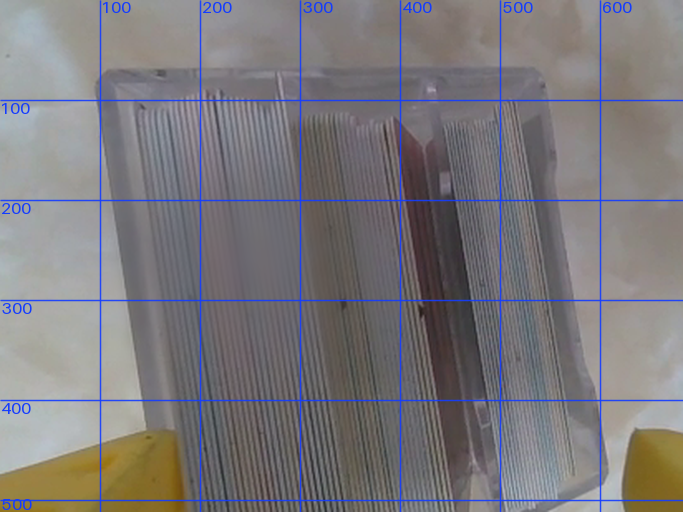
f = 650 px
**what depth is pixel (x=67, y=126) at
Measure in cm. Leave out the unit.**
17.0

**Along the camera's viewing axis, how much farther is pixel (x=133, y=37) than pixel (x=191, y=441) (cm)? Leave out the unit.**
7.6

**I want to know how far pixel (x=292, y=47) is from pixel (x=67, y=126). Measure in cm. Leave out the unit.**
6.3

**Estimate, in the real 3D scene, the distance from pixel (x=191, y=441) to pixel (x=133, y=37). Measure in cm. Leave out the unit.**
11.8

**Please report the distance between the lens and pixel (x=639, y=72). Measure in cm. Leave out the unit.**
21.6

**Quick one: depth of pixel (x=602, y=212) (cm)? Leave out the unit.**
21.1

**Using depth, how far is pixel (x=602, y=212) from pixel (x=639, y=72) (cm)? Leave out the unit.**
5.3

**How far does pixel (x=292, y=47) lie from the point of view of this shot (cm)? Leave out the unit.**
18.5

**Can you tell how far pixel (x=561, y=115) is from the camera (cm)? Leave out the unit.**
20.7

